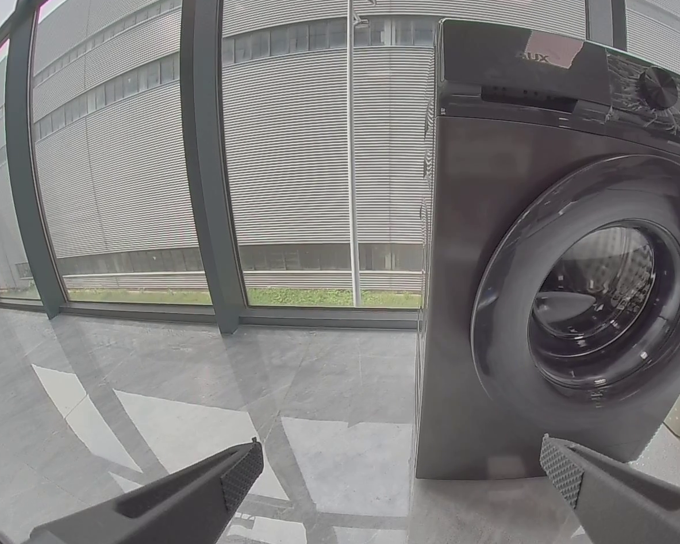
Input: If you stretched a string from pixel column 213, row 149 straight to pixel column 563, row 136, how long would it be?
A: 3541 mm B: 1152 mm C: 657 mm D: 2019 mm
Output: B
Input: Along the viewing direction, how far away is pixel column 563, row 136?
A: 557 mm B: 1116 mm C: 278 mm
Output: C
Input: Could you check which is nearer to the camera, pixel column 213, row 149 or pixel column 184, row 310?
A: pixel column 184, row 310 B: pixel column 213, row 149
Output: B
Input: is pixel column 581, row 370 further away than 1000 mm from cam
A: Yes B: No
Output: B
Input: In terms of distance to the camera, which is greater: pixel column 444, row 33 or pixel column 155, row 115?
A: pixel column 444, row 33 B: pixel column 155, row 115
Output: B
Input: Estimate the distance between the camera and pixel column 609, row 352.
A: 663 mm B: 406 mm
Output: B
Input: Estimate how far pixel column 155, row 115 lies from pixel column 581, row 370 in the physical scene.
A: 1653 mm B: 3547 mm
Output: A
